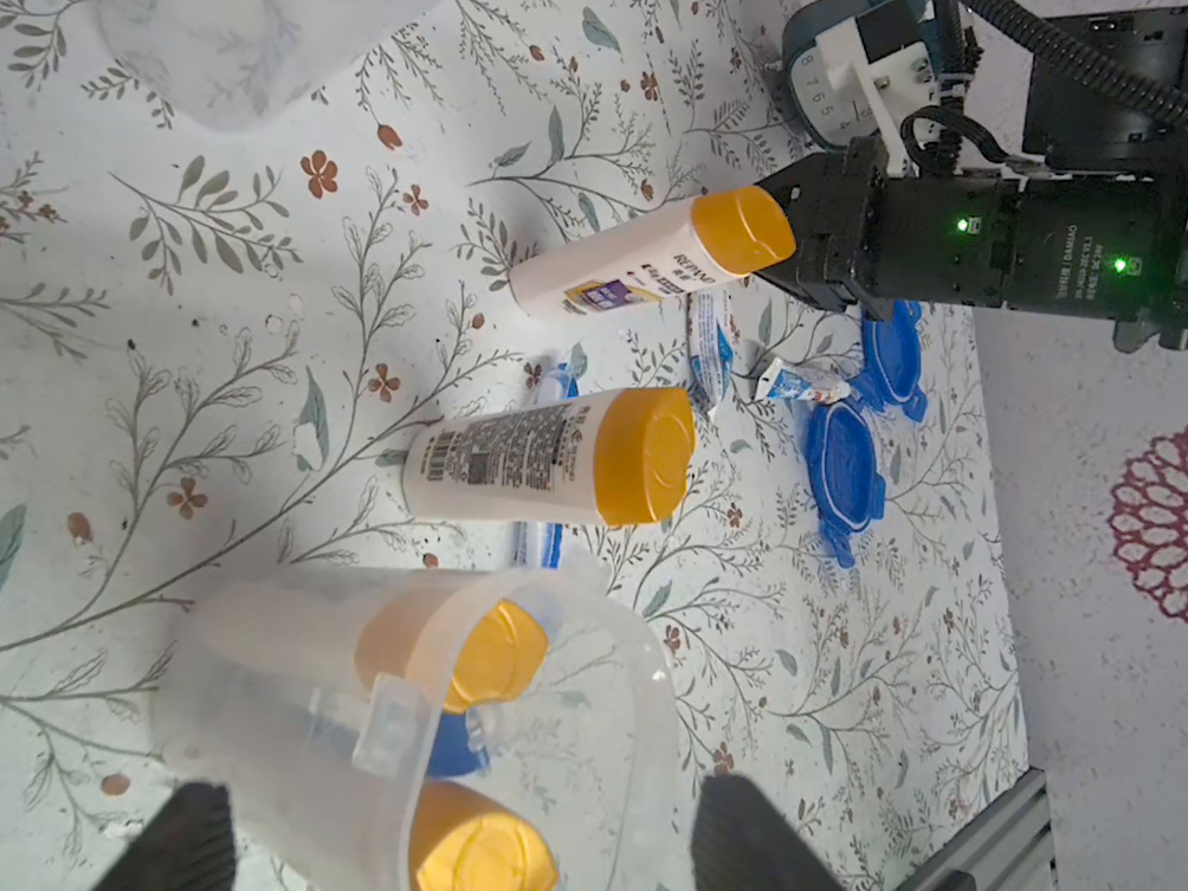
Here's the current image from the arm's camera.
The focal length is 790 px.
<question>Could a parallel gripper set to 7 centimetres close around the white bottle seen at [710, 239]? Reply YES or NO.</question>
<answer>YES</answer>
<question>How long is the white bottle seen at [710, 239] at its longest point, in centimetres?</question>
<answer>11.5</answer>
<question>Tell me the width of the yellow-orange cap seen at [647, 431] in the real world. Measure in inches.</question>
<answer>1.1</answer>
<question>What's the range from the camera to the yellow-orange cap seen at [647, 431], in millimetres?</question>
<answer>230</answer>
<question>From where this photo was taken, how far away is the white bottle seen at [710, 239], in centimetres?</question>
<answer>28.4</answer>
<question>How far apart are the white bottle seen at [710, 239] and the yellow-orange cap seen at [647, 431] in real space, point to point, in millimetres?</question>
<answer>88</answer>
